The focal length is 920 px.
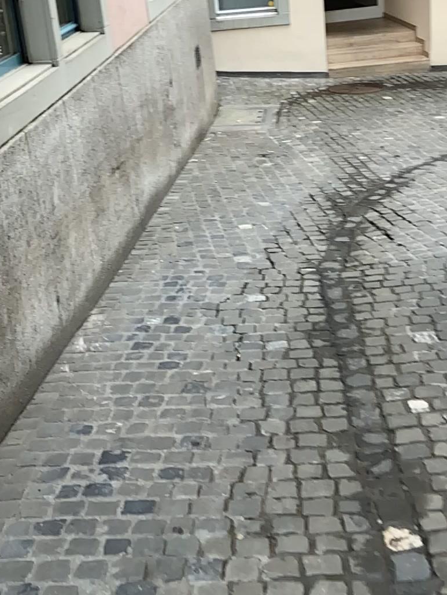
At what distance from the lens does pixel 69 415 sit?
3.56m

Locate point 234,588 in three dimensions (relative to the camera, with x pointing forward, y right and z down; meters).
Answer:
(2.51, 0.03, 0.76)

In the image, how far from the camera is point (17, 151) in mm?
3765

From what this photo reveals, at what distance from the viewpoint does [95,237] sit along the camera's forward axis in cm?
482

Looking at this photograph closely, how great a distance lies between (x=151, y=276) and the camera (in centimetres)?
500

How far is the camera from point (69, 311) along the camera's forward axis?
431 centimetres

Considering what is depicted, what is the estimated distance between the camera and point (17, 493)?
10.0ft

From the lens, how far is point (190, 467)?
123 inches

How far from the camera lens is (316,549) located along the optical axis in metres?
2.65

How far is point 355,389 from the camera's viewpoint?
359 centimetres
